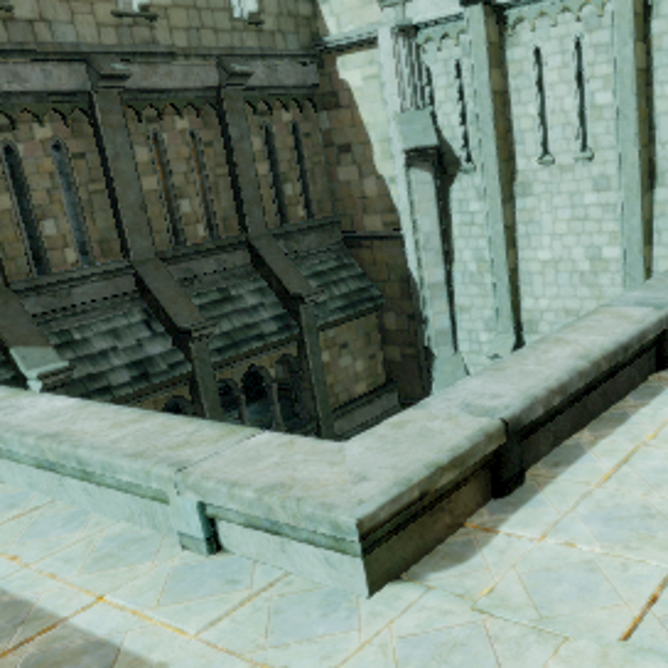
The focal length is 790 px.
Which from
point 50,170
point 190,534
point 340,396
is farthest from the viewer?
point 340,396

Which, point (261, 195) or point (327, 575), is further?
point (261, 195)

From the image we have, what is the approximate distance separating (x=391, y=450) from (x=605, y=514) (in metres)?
1.44

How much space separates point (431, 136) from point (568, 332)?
41.8 feet

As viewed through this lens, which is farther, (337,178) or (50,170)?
(337,178)

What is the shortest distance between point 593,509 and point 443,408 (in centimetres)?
129

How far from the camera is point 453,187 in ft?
64.4

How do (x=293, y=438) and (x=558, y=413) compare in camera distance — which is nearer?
(x=293, y=438)

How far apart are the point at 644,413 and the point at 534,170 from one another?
12519mm

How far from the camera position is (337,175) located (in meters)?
21.9

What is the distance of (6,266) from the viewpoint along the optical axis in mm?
15943

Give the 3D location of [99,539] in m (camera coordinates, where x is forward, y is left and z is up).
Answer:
(5.91, 1.65, -1.50)

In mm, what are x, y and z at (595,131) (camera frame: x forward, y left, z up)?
(16692, -5723, 4367)

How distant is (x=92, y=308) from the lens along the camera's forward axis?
16999mm

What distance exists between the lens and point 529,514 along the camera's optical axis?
197 inches

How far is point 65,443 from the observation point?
6.30m

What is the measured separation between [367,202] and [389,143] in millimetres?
1758

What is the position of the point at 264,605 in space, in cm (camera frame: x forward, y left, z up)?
(458, 38, -159)

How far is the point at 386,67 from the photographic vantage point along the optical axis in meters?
19.5

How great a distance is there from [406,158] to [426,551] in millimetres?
15377

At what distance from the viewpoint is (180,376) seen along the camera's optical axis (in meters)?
17.1

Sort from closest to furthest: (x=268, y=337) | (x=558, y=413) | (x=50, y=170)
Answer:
1. (x=558, y=413)
2. (x=50, y=170)
3. (x=268, y=337)

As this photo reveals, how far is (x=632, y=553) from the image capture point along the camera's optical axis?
431 cm
